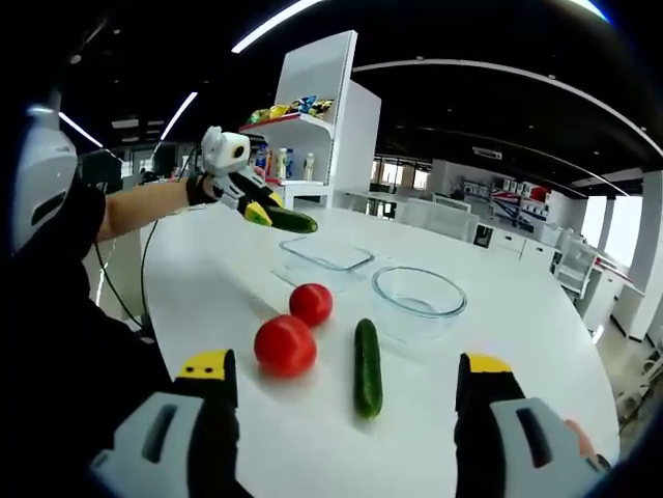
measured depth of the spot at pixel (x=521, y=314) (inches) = 15.3
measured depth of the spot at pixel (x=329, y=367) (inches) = 9.9
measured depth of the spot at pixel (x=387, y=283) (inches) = 16.0
